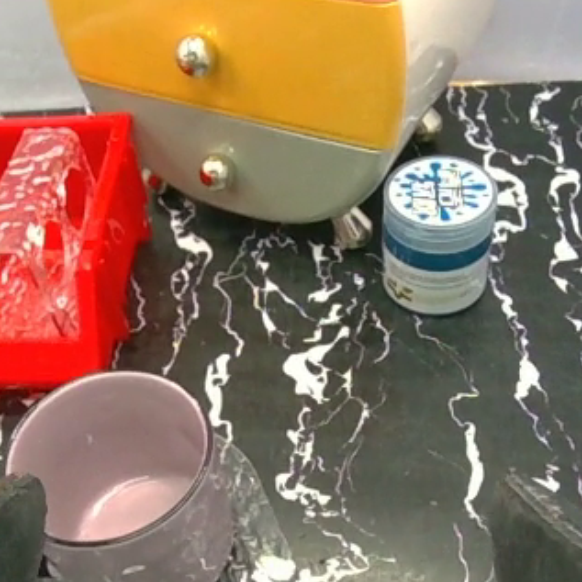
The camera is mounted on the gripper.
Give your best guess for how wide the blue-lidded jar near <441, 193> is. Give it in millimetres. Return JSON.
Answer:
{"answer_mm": 59}
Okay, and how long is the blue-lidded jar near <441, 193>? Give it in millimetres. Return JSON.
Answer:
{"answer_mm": 91}
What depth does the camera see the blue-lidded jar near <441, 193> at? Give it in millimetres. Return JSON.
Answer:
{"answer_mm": 446}
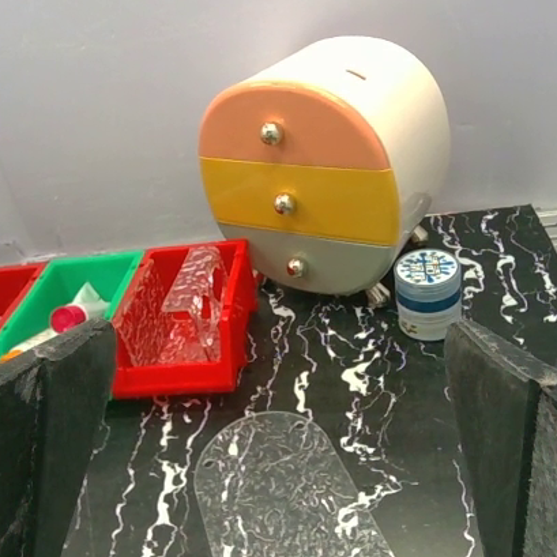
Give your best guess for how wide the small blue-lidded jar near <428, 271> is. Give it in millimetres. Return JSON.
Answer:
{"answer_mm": 62}
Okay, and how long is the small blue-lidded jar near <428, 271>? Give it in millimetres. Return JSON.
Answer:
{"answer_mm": 90}
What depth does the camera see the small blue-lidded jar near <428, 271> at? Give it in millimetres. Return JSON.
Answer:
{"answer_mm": 569}
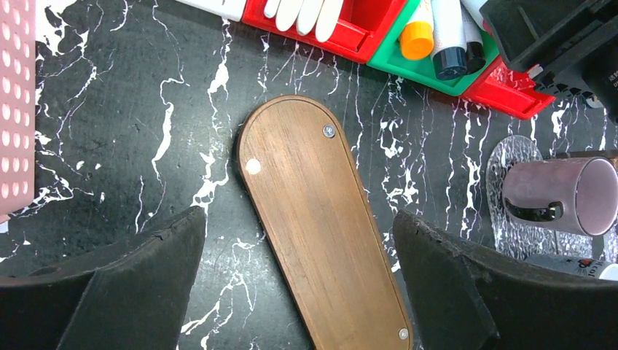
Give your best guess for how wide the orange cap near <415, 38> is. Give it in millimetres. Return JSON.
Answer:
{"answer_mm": 27}
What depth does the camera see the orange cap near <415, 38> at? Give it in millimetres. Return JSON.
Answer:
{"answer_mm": 263}
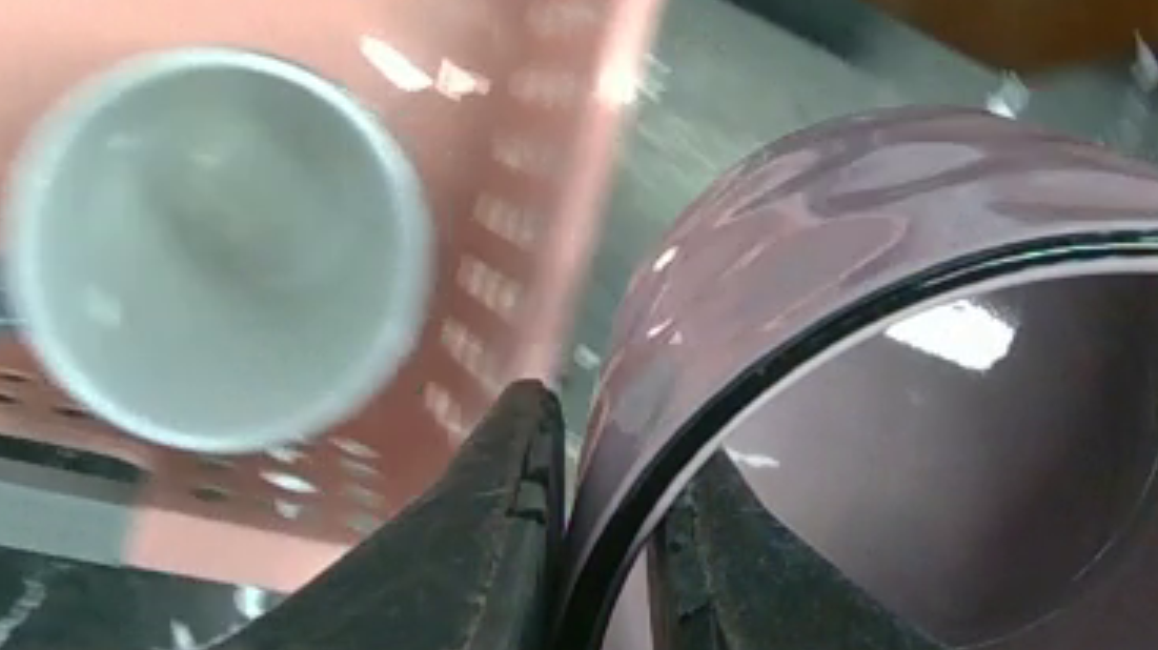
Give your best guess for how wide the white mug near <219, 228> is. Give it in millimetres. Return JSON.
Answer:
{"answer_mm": 72}
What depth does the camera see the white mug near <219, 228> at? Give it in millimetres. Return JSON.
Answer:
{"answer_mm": 264}
